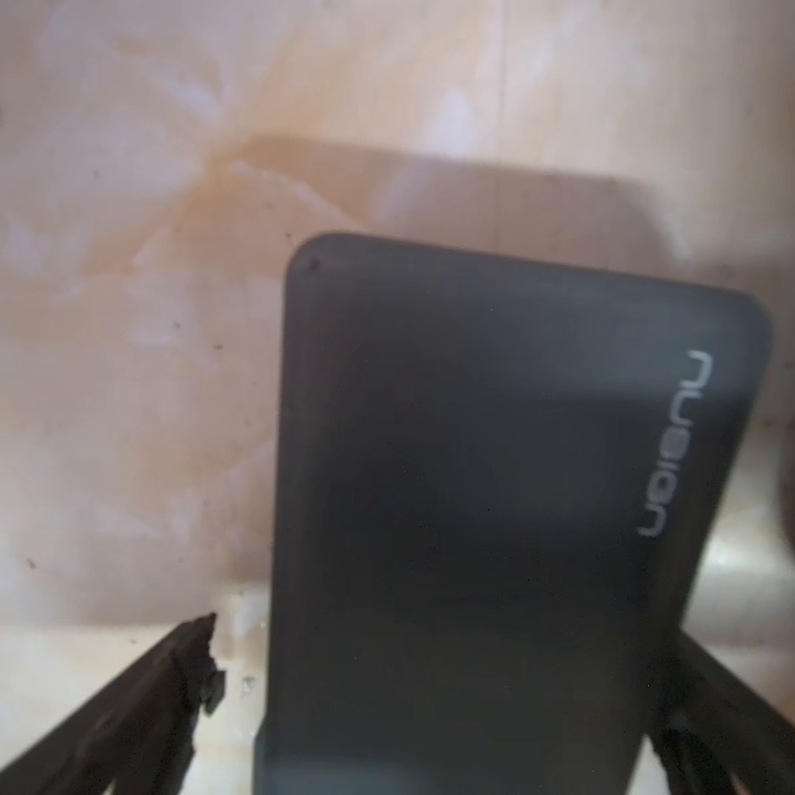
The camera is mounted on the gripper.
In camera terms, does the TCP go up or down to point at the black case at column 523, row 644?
Up
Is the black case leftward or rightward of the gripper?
Right
